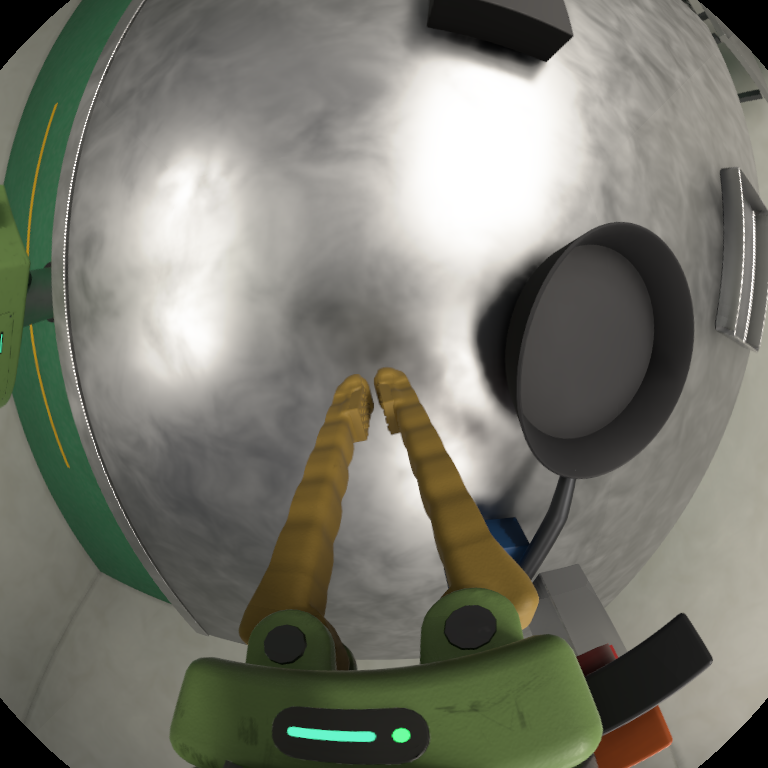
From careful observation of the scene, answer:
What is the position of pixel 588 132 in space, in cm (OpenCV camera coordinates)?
(16.1, -19.8, 13.5)

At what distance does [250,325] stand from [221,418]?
7.9 cm

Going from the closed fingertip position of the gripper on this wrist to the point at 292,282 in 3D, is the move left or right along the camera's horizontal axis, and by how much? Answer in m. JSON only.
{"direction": "left", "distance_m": 0.052}

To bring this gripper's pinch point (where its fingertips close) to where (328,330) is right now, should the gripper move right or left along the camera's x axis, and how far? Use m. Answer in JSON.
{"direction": "left", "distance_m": 0.030}

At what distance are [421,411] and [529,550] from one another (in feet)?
0.614

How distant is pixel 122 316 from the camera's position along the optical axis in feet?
0.564

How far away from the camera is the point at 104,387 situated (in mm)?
192

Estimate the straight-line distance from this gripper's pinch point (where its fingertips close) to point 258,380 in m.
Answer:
0.086

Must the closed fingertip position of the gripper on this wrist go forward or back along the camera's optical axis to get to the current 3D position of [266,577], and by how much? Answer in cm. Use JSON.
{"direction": "back", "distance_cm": 11.5}

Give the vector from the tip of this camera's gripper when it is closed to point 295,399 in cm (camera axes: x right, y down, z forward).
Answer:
(-5.6, 0.6, 3.0)

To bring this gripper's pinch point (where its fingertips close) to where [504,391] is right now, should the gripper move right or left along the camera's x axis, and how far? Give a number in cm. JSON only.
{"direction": "right", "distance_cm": 9.5}

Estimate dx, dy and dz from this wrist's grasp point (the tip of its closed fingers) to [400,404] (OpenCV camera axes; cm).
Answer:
(1.3, 0.4, -3.9)

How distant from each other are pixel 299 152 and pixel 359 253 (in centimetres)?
8.1

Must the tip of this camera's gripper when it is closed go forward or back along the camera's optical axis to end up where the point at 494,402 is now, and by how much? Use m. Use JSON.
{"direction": "forward", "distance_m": 0.038}

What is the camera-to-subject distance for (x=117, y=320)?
0.173 m

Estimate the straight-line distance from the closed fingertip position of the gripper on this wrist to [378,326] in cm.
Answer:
4.4

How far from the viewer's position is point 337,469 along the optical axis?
0.102 meters

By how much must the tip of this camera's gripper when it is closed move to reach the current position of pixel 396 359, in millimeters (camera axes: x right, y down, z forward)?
(14, -21, 23)

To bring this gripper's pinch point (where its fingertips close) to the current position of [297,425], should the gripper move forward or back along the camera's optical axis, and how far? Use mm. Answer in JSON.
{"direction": "forward", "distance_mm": 38}

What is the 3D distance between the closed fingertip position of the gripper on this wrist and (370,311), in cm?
5.2
